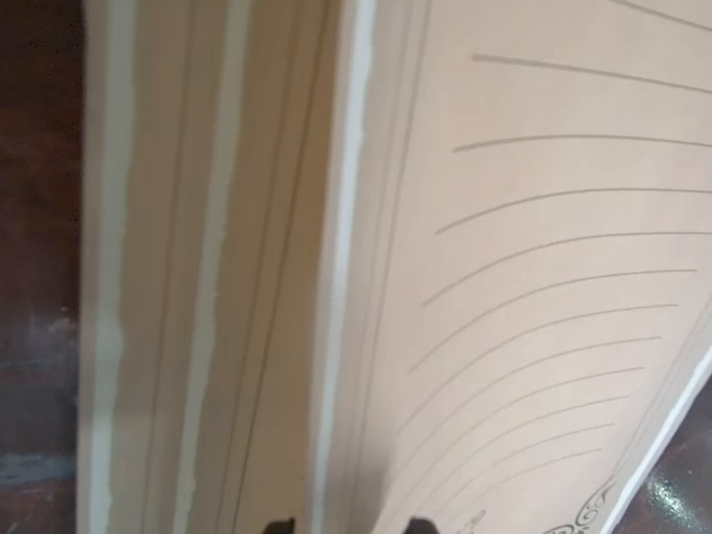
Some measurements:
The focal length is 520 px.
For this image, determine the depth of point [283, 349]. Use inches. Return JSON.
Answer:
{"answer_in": 4.3}
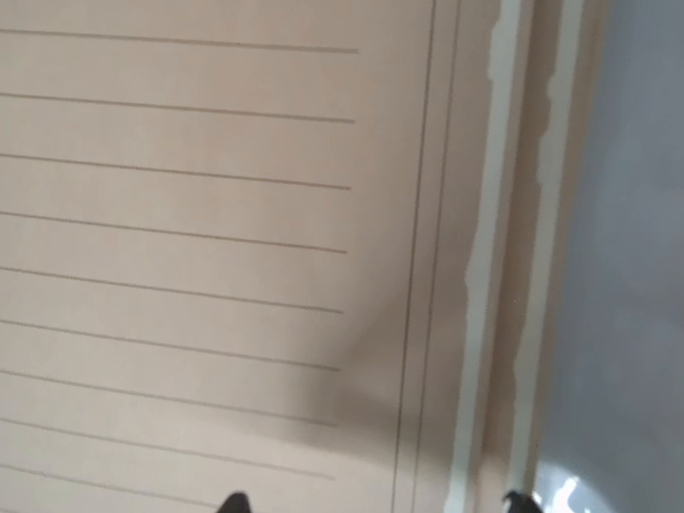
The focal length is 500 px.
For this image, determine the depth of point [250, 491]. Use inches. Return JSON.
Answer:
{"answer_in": 4.6}
